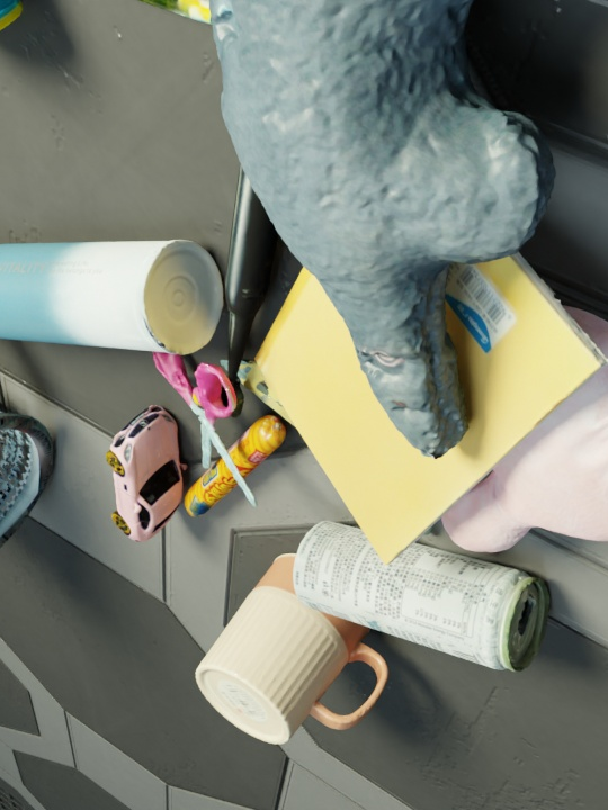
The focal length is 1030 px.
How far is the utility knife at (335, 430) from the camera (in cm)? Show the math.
Opposite edges: (266, 346), (422, 533)
Actual span parallel to the image plane: about 14.6 cm
Span in the image = sqrt((422 - 266)^2 + (533 - 346)^2) = 244 px
Depth = focal length * actual span / span in the image = 1030 * 14.6 / 244 = 61.6 cm
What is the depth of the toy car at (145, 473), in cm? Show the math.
Opposite edges: (141, 412), (152, 537)
Actual span parallel to the image plane: about 9.0 cm
Span in the image = sqrt((152 - 141)^2 + (537 - 412)^2) = 125 px
Depth = focal length * actual span / span in the image = 1030 * 9.0 / 125 = 74.2 cm
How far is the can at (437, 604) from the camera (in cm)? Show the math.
Opposite edges: (295, 551), (542, 633)
Actual span parallel to the image plane: about 15.7 cm
Span in the image = sqrt((542 - 295)^2 + (633 - 551)^2) = 260 px
Depth = focal length * actual span / span in the image = 1030 * 15.7 / 260 = 62.2 cm
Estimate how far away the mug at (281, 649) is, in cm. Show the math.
Opposite edges: (240, 605), (357, 723)
Actual span parallel to the image plane: about 11.6 cm
Span in the image = sqrt((357 - 240)^2 + (723 - 605)^2) = 166 px
Depth = focal length * actual span / span in the image = 1030 * 11.6 / 166 = 72.0 cm
